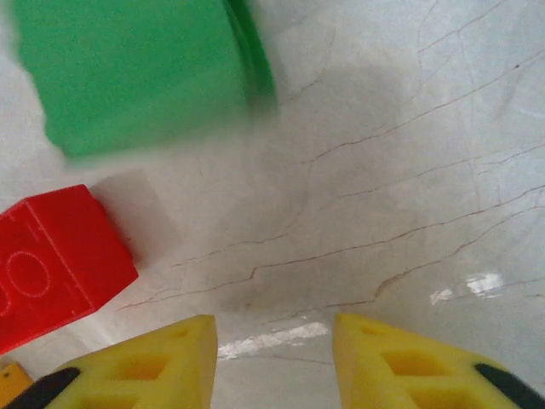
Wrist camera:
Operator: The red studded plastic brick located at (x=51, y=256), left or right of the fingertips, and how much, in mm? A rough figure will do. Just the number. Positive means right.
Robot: -55
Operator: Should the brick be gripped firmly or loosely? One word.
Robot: Firmly
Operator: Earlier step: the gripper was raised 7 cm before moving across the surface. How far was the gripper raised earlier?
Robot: The gripper was raised 7 cm.
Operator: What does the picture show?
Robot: A yellow two-fingered gripper above a pale, veined surface with a red toy brick at the left and a blurry green object at the top.
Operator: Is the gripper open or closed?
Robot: Open
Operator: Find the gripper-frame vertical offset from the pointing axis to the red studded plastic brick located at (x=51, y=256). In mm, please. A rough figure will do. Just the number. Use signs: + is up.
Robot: 25
